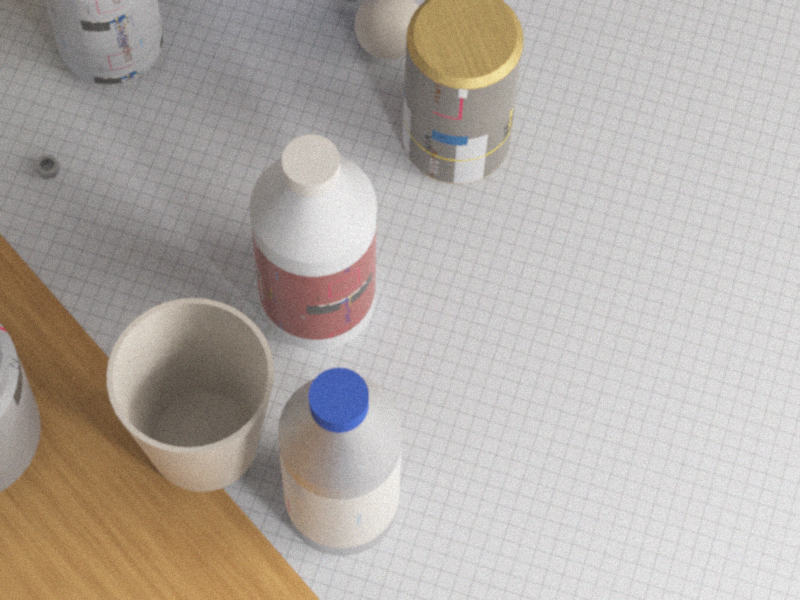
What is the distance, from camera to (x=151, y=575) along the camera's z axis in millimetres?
1150

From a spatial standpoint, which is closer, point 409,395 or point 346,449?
point 346,449

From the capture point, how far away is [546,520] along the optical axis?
3.833 ft

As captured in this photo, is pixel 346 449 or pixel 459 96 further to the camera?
pixel 459 96

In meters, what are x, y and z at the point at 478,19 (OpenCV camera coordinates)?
(0.044, -0.158, 1.162)

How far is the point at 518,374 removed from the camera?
1.205 m

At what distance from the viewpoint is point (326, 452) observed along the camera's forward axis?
1042 mm

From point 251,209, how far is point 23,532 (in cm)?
22.7

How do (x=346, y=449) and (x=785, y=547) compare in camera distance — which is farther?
(x=785, y=547)

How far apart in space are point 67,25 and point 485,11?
0.251m

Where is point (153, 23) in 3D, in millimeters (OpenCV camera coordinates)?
(-149, -167, 1250)

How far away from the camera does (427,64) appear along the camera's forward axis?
1149mm

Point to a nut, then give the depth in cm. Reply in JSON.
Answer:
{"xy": [45, 161], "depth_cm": 125.4}

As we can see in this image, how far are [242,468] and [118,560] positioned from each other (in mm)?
86

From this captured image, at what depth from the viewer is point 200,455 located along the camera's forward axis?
108.3 cm

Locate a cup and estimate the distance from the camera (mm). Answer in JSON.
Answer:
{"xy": [193, 390], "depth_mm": 1188}

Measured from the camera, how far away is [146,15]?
1233mm

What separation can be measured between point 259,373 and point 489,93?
20.3cm

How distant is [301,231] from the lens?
109.1cm
